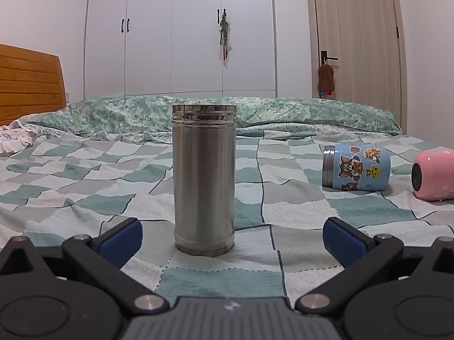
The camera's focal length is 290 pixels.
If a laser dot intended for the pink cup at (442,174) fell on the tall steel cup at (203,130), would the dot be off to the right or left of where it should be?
left

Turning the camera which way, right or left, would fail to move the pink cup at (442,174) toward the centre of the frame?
left

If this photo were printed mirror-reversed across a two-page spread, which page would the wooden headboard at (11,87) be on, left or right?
right

